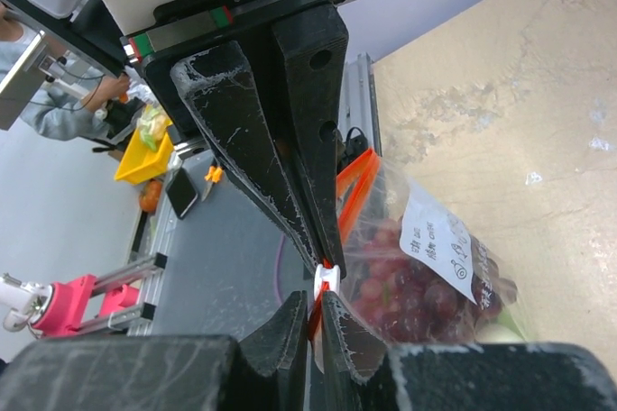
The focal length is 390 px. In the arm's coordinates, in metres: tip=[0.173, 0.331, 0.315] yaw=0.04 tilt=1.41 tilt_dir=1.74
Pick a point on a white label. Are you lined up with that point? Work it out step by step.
White label: at (435, 240)
Where the gripper would land if lowered straight down: (518, 399)
Gap right in the picture ≈ 0.014 m, ignoring height (the point only appears left of the landing spot because of the viewpoint)
Gap up in the picture ≈ 0.071 m
Picture right, in the arm's axes = (cos(yaw), sin(yaw)) = (cos(0.04), sin(0.04)) = (0.999, 0.040)
Picture up, in the arm's axes = (-sin(yaw), cos(yaw)) = (-0.040, 0.999)
Move = gap right · picture right + gap up · picture up = 0.014 · (0.999, 0.040) + 0.071 · (-0.040, 0.999) = (0.011, 0.071) m
Goal = tip + move = (0.173, 0.331) + (0.011, 0.071) = (0.184, 0.402) m
Length of the move = √(0.011² + 0.071²) = 0.072 m
Lined up (within 0.02 m)? 0.072 ≥ 0.02, so no
